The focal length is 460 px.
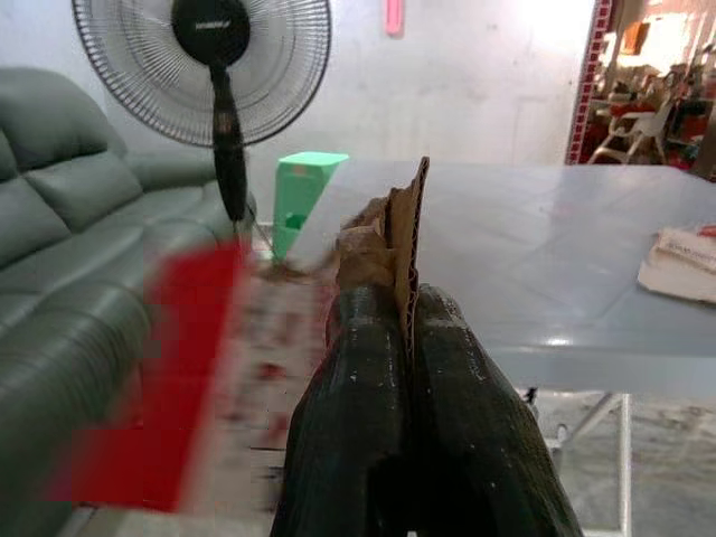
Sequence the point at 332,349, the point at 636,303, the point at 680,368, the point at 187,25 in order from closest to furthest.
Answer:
1. the point at 332,349
2. the point at 680,368
3. the point at 636,303
4. the point at 187,25

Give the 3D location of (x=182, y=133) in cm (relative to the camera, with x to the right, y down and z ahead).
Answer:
(-31.1, -23.6, 79.2)

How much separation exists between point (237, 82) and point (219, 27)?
0.382ft

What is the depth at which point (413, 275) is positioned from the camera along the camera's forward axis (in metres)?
0.086

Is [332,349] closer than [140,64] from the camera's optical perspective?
Yes

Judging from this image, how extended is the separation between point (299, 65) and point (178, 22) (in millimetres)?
214

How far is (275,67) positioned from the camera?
83.8cm

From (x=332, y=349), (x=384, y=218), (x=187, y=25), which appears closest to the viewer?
(x=332, y=349)

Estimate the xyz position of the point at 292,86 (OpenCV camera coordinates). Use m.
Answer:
(-0.127, -0.337, 0.841)

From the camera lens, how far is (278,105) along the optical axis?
85.3cm

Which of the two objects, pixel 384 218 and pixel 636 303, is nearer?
pixel 384 218

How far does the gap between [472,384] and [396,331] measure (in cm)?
1.6

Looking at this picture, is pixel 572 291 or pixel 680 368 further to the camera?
pixel 572 291

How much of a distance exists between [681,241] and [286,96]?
671 millimetres

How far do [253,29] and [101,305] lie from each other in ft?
2.321

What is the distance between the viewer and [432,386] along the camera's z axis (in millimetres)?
63

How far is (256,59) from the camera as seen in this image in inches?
32.65

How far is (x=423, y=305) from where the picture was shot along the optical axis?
78mm

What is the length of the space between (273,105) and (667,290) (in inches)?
27.15

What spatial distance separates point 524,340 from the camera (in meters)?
0.369

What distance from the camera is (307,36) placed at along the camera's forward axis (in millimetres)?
793

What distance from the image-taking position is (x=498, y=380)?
0.213ft

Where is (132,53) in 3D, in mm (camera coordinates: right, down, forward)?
(-357, -337, 707)
